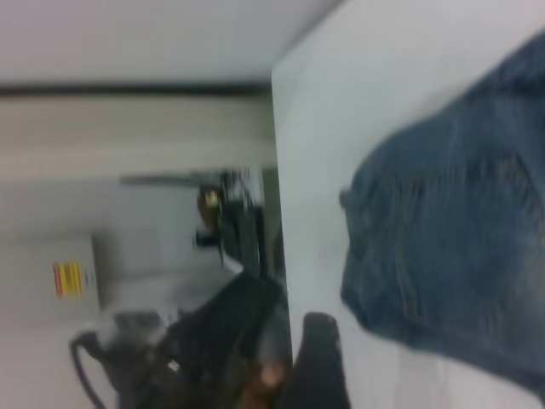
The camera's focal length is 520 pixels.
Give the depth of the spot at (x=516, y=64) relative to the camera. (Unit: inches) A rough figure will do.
13 in, roughly.
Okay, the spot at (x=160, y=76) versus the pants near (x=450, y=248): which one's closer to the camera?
The pants near (x=450, y=248) is in front.
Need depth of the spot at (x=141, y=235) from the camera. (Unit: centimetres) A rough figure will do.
About 320 cm from the camera.
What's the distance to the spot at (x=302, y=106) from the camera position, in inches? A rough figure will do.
Somewhere near 31 in.
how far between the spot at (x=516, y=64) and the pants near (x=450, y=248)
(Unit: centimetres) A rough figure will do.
13 cm
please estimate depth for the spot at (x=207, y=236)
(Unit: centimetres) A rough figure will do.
303 cm or so.
